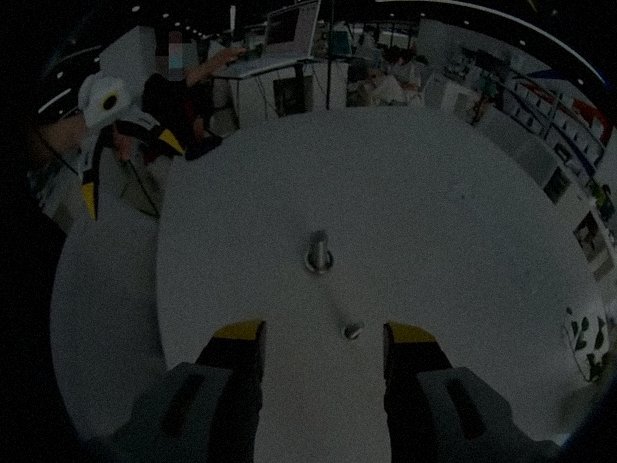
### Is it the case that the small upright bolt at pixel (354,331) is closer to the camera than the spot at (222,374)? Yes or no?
No.

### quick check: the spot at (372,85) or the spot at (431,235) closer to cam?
The spot at (431,235) is in front.

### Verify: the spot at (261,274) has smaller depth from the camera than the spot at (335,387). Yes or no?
No.

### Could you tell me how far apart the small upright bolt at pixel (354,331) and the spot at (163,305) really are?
Looks like 26.0 cm.

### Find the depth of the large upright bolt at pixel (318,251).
Roughly 21.7 cm from the viewpoint.

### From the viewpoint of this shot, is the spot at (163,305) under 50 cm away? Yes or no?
Yes.

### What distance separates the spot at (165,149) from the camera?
About 21.0 cm from the camera.

